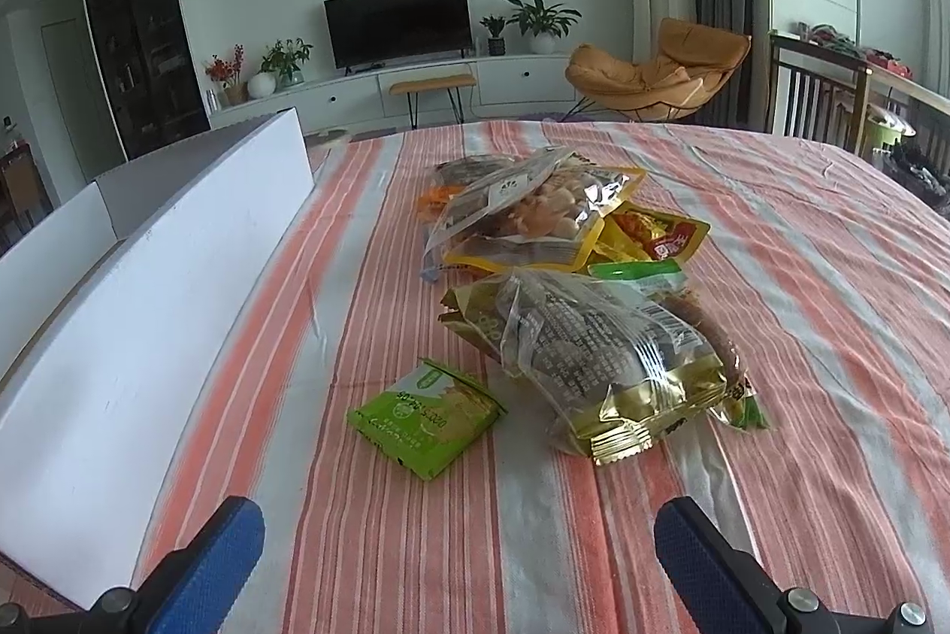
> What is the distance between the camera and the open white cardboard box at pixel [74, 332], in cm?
Roughly 14.7 cm.
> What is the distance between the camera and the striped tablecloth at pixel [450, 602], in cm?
Roughly 15.3 cm.
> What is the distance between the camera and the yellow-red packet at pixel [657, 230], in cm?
Roughly 30.9 cm.
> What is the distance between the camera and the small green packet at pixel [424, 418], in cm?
Roughly 20.8 cm.
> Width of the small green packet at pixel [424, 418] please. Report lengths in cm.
I'd say 5.4 cm.
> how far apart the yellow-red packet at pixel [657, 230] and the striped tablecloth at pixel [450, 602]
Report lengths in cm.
I get 28.5 cm.
